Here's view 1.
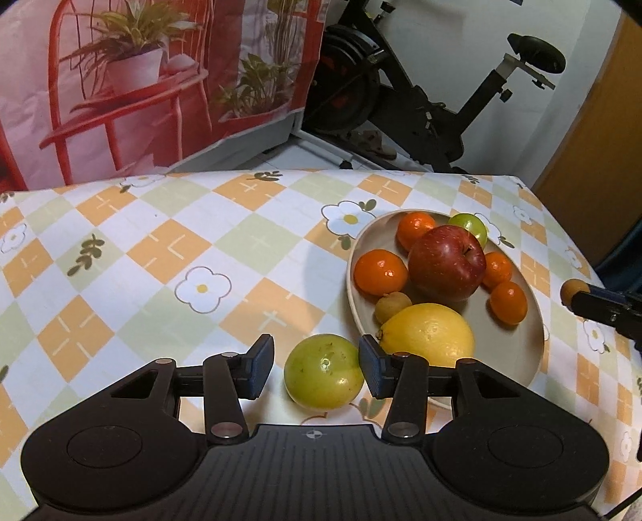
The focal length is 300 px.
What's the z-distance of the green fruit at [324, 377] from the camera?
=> Along the camera's viewing axis, the green fruit at [324, 377] is 15.2cm out.
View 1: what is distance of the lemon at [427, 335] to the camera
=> Seen from the camera, the lemon at [427, 335] lies at a depth of 16.8cm.
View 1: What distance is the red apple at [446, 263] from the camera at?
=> Measured from the camera, the red apple at [446, 263] is 20.1cm away.
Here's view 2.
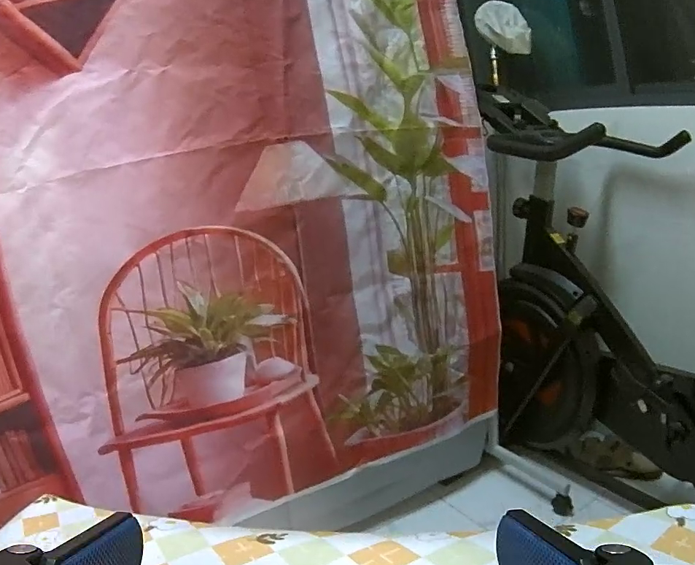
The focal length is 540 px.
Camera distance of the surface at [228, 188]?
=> The picture puts the surface at [228, 188] at a depth of 99.0cm.
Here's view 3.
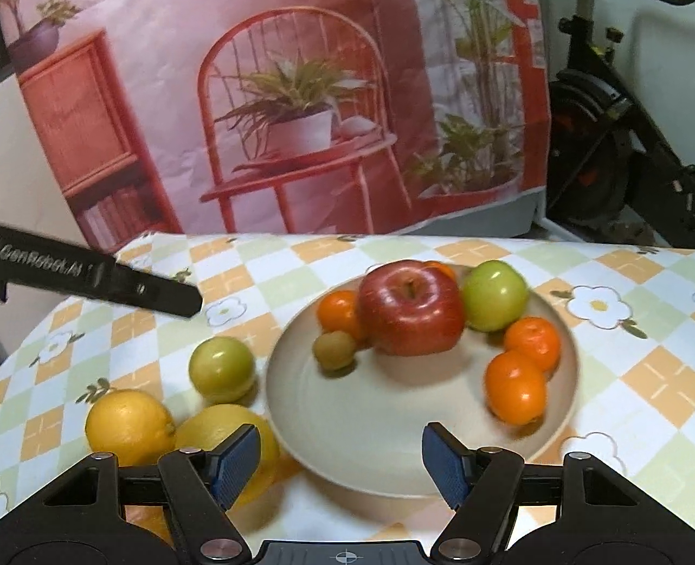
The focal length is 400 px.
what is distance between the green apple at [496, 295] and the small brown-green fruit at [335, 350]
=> From the green apple at [496, 295] to the small brown-green fruit at [335, 350] it is 11.1cm.
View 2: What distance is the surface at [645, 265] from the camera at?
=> The estimated depth of the surface at [645, 265] from the camera is 132.7cm.
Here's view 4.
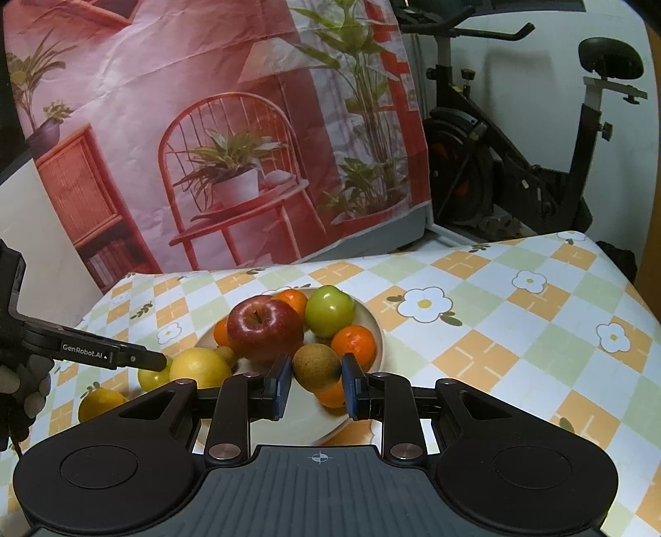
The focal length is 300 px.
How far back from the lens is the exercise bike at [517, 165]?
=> By my estimate, the exercise bike at [517, 165] is 65.0cm from the camera.
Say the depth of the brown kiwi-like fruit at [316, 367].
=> The z-distance from the camera to the brown kiwi-like fruit at [316, 367] is 12.9cm.
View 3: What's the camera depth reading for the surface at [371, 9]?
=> Relative to the camera, the surface at [371, 9] sits at a depth of 75.3cm.
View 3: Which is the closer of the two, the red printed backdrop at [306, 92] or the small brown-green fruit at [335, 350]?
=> Between the small brown-green fruit at [335, 350] and the red printed backdrop at [306, 92], the nearer to the camera turns out to be the small brown-green fruit.
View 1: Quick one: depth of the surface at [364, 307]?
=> Seen from the camera, the surface at [364, 307] lies at a depth of 22.2cm.
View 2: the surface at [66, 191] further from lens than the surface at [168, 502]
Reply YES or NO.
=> NO
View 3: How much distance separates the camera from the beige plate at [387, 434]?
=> The scene depth at the beige plate at [387, 434] is 22.2cm.
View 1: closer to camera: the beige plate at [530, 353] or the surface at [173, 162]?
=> The beige plate at [530, 353] and the surface at [173, 162] differ in depth, and the closer of them is the beige plate at [530, 353].
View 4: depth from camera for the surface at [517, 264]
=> The depth of the surface at [517, 264] is 30.7cm.
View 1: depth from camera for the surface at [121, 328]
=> The surface at [121, 328] appears at a camera distance of 18.4cm.
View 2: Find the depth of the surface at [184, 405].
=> From where the picture was taken, the surface at [184, 405] is about 98.8cm away.
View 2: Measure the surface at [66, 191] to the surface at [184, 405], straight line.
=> The actual distance between the surface at [66, 191] and the surface at [184, 405] is close to 45.9cm.
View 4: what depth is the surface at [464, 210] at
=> In camera coordinates, the surface at [464, 210] has a depth of 114.8cm.
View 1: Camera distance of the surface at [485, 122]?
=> Looking through the camera, the surface at [485, 122] is about 107.2cm away.
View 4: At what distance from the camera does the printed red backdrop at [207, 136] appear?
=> The depth of the printed red backdrop at [207, 136] is 75.4cm.
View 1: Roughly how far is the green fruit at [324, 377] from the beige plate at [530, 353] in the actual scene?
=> The beige plate at [530, 353] lies at a distance from the green fruit at [324, 377] of about 19.8cm.
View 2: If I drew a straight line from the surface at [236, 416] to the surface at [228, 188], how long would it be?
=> The straight-line distance between the surface at [236, 416] and the surface at [228, 188] is 44.2cm.
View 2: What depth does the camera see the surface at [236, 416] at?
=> The camera sees the surface at [236, 416] at a depth of 104.3cm.
